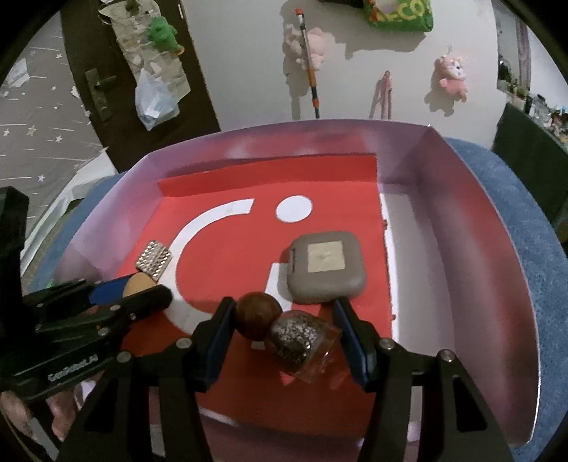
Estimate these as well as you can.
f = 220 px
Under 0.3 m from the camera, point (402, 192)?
Yes
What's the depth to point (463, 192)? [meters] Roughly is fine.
Its depth is about 0.10 m.
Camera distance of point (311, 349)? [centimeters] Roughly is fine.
It's about 9 cm away.
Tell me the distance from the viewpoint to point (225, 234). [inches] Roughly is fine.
I'd estimate 8 in.
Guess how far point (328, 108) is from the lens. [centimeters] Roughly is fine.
Somewhere near 102 cm.
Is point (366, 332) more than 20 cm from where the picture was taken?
No
